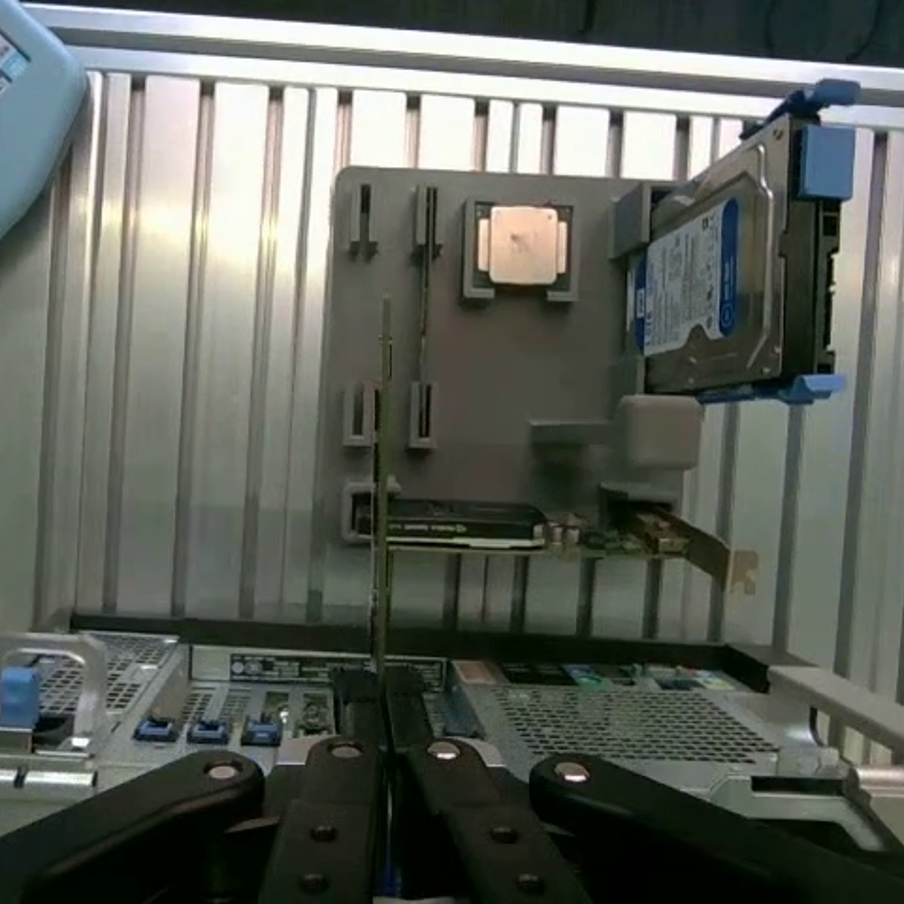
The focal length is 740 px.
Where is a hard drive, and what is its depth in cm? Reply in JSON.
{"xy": [731, 283], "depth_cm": 31.3}
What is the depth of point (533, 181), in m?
0.425
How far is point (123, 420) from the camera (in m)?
0.427
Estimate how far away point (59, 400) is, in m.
0.426
